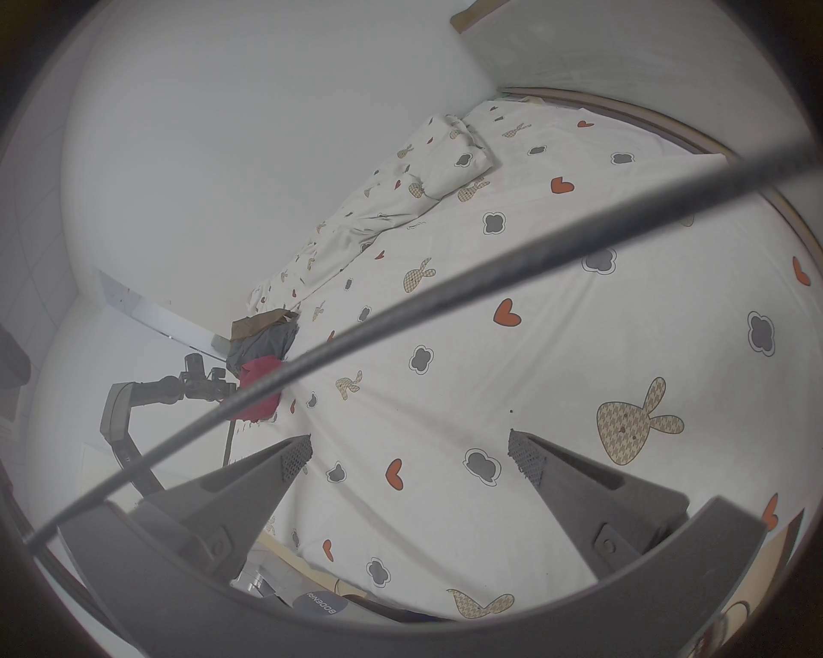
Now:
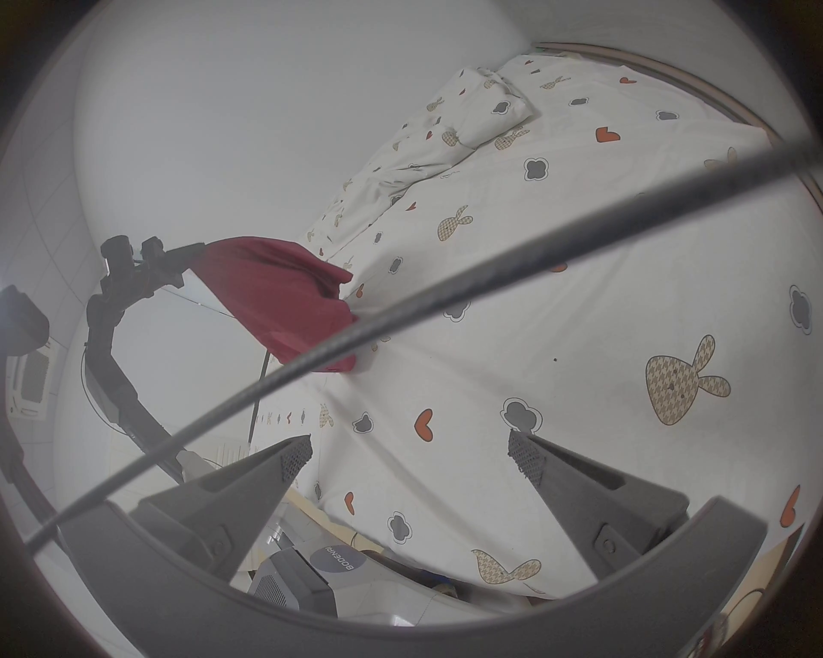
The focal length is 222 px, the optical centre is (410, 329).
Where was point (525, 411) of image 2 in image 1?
[485, 460]
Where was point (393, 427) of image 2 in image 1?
[365, 477]
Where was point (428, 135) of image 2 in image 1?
[397, 184]
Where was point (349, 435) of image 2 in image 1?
[323, 484]
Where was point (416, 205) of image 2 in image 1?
[384, 254]
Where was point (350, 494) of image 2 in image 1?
[328, 541]
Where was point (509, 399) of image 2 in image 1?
[470, 450]
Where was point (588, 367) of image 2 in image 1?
[542, 417]
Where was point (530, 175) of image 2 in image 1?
[488, 229]
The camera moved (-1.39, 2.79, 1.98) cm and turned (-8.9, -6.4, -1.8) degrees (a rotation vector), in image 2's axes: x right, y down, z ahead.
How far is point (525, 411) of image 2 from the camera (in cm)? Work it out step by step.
In image 1: (485, 460)
Lens distortion: too large to triangulate
Estimated depth ~ 20.6 cm
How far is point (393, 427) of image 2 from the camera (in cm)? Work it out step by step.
In image 1: (365, 477)
Lens distortion: too large to triangulate
Estimated depth ~ 33.0 cm
